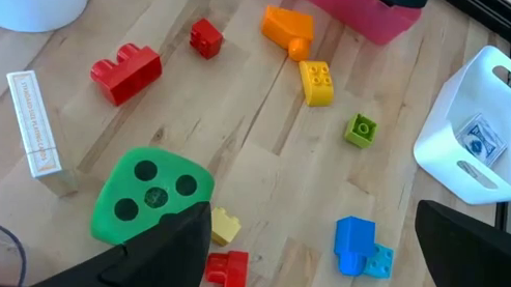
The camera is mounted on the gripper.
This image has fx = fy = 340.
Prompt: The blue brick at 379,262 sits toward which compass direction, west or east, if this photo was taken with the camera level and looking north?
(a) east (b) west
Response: a

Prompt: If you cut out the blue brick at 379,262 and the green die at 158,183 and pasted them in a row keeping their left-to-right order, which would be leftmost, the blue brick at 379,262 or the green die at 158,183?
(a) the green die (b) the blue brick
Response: a

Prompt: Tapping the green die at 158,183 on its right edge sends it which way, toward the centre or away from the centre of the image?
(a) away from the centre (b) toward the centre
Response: a

